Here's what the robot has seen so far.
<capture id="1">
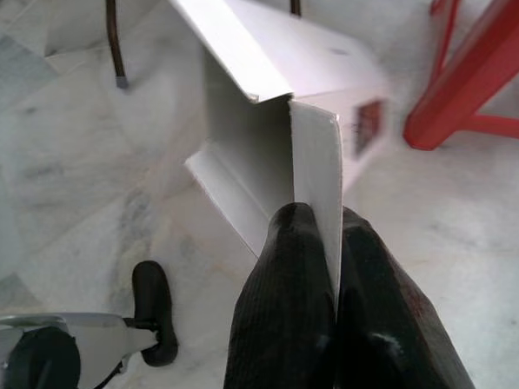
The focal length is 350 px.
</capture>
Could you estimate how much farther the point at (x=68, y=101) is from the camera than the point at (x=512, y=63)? 46.2 cm.
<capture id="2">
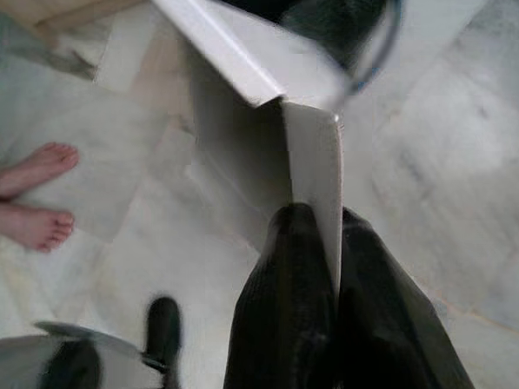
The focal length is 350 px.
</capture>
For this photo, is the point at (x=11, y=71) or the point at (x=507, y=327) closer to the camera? The point at (x=507, y=327).
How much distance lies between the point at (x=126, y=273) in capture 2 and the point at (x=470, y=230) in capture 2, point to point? 67.0 cm.
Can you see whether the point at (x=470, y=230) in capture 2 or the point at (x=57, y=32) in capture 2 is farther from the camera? The point at (x=57, y=32) in capture 2.
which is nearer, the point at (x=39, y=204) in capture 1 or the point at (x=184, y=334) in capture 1 The point at (x=184, y=334) in capture 1.
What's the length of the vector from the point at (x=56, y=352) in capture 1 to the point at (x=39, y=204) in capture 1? 59.6 cm.
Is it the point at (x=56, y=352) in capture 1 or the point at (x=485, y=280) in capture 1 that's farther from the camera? The point at (x=485, y=280) in capture 1.
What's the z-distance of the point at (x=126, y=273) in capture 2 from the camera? 71.8 cm.
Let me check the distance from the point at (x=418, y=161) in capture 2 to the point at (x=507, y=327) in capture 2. 32.5 cm.
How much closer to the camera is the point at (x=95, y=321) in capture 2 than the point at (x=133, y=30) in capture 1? 14.2 cm.
